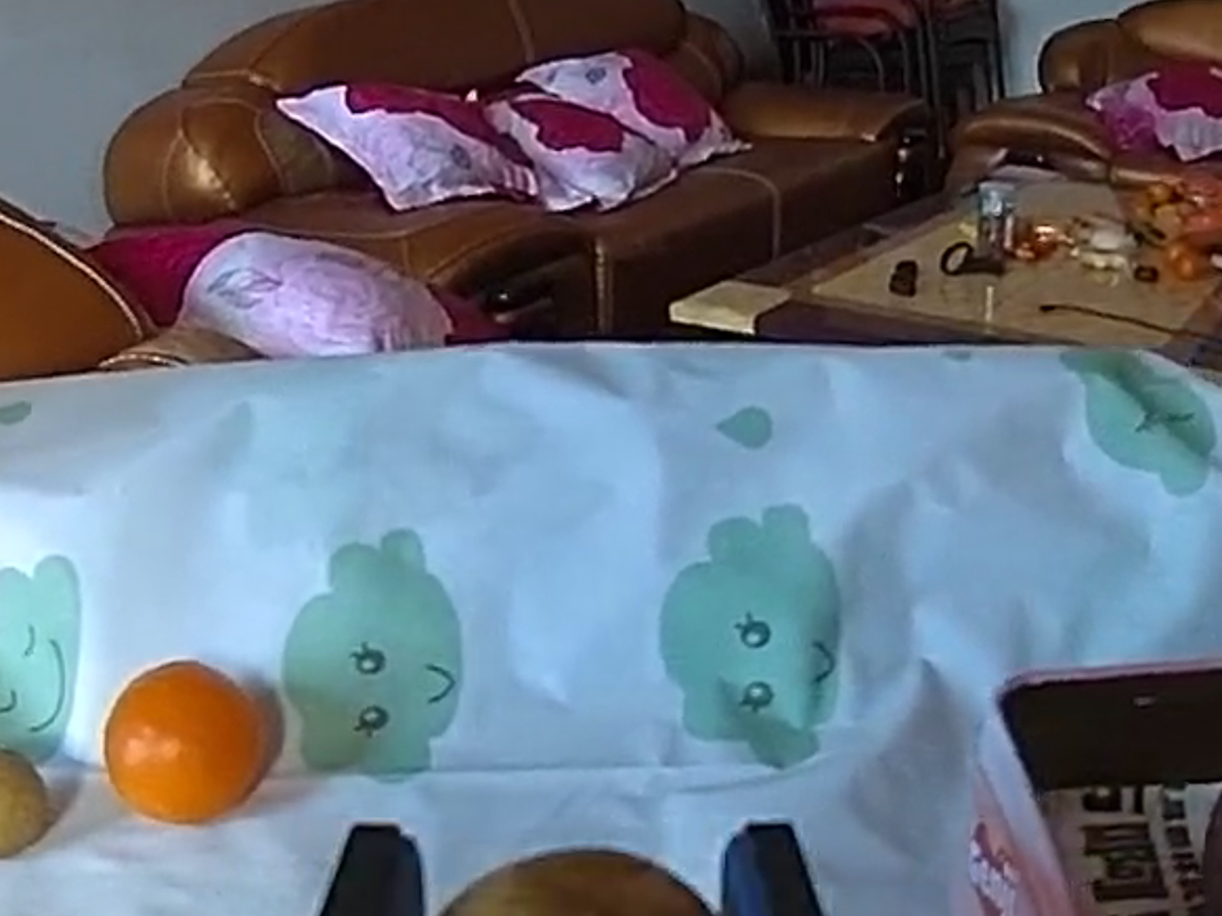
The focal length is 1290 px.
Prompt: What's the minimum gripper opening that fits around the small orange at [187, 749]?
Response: Just about 3.8 cm.

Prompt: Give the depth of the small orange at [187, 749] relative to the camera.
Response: The camera is 27.1 cm from the small orange at [187, 749].

